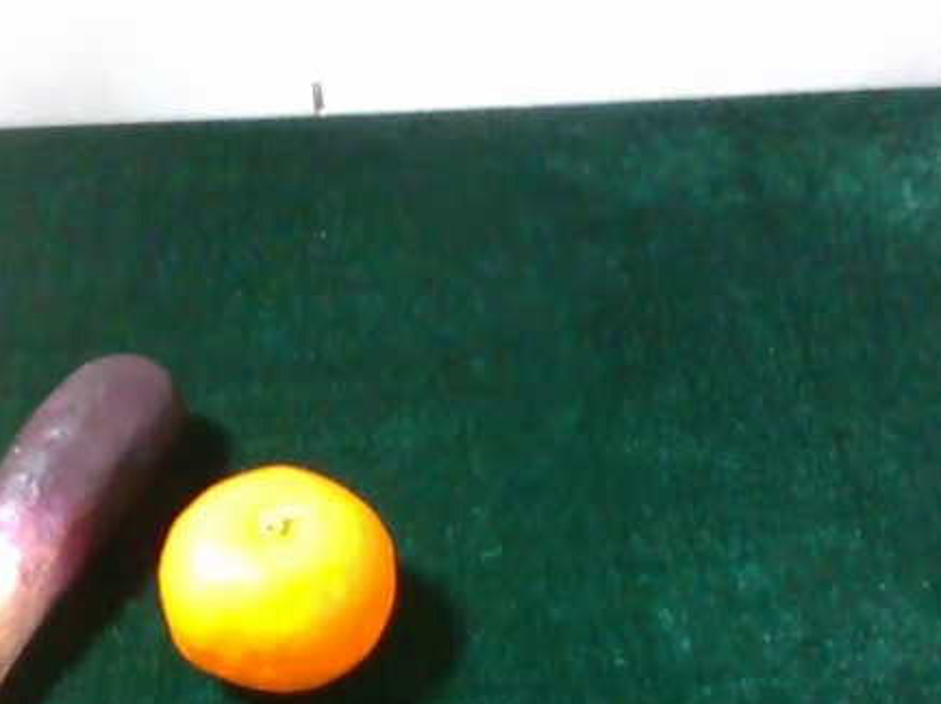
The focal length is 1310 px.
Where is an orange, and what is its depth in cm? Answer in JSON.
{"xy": [274, 579], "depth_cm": 39.9}
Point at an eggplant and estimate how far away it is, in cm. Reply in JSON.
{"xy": [42, 544], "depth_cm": 43.3}
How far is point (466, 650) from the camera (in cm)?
44.2
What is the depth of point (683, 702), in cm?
42.8
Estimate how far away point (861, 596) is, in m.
0.46
